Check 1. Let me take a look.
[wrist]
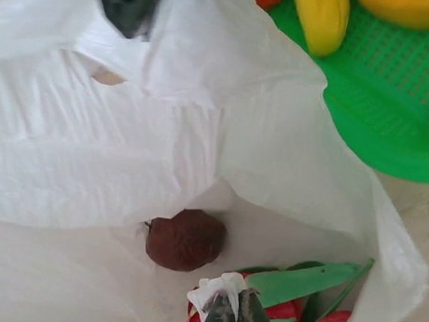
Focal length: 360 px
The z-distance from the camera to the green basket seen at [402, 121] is 28.1 centimetres.
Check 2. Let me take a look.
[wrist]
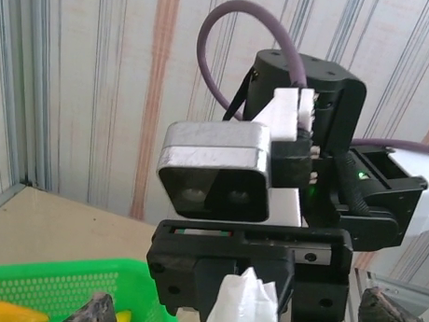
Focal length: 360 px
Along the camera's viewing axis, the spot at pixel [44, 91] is 75.3 centimetres out.
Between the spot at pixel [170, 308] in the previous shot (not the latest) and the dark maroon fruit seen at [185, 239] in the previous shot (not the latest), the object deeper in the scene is the spot at pixel [170, 308] in the previous shot (not the latest).
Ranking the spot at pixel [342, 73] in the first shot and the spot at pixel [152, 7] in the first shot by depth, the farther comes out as the spot at pixel [342, 73] in the first shot.
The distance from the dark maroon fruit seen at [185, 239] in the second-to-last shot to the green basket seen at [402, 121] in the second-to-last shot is 22.7 centimetres.
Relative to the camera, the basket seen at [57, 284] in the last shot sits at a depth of 51.5 centimetres.
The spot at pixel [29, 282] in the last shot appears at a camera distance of 49.9 centimetres.
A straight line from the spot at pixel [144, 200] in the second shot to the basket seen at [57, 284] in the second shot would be 33.4 centimetres long.
